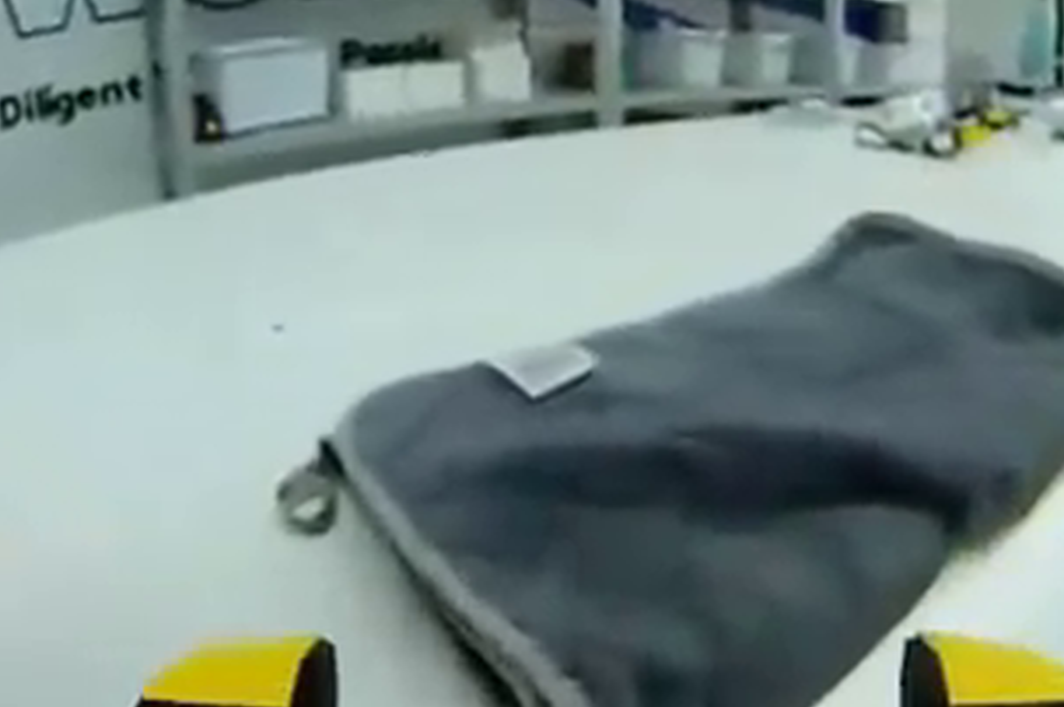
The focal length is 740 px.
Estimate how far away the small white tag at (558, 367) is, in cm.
27.3
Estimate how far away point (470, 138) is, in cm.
290.7
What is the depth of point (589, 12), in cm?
318.7
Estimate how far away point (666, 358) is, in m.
0.292
